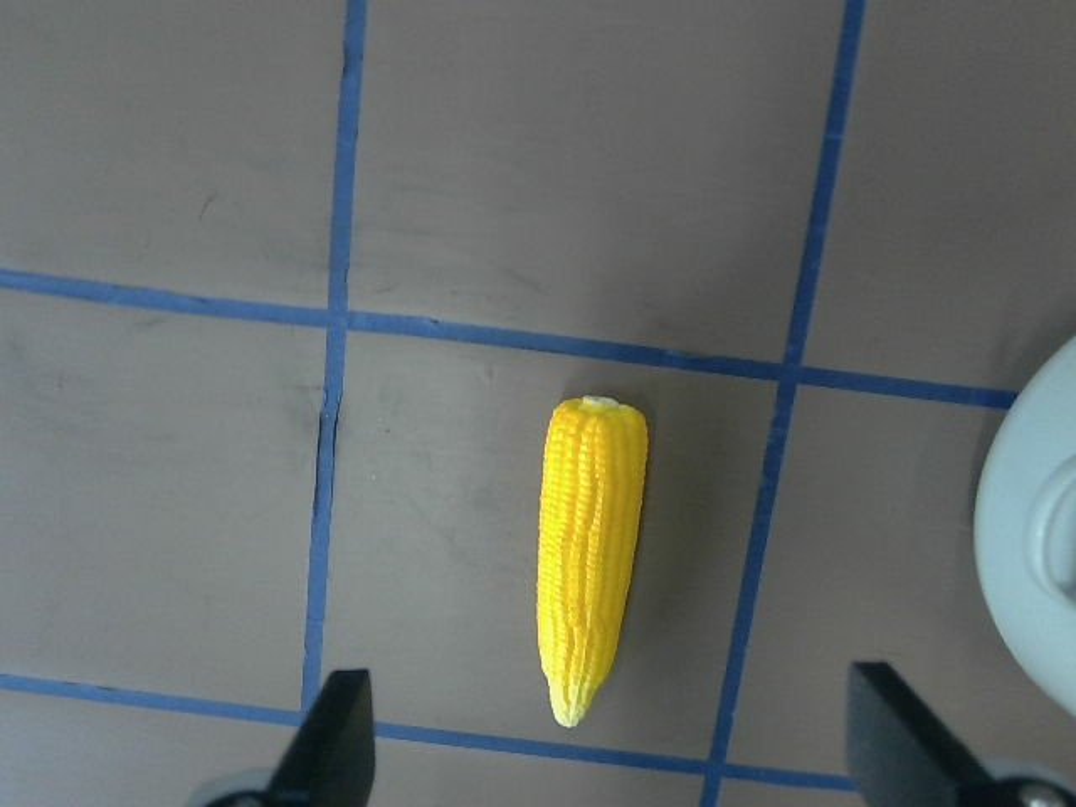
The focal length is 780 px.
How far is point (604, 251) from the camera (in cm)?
40.1
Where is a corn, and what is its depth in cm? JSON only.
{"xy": [596, 441], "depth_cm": 37.4}
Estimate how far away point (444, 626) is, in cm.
44.3
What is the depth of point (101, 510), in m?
0.432
